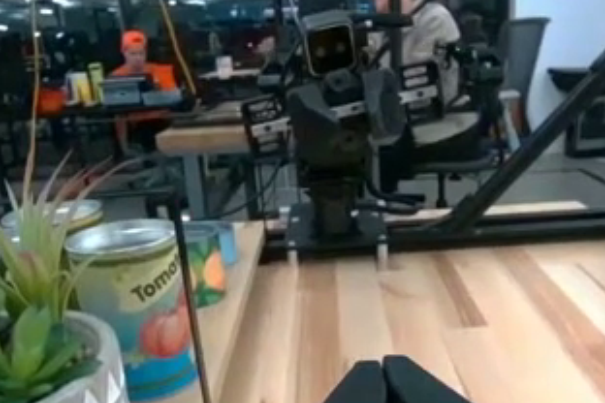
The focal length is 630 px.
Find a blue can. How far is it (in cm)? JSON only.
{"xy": [130, 279], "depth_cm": 35.7}
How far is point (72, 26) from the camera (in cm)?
341.8
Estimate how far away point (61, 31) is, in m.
3.421
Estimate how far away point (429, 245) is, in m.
0.764
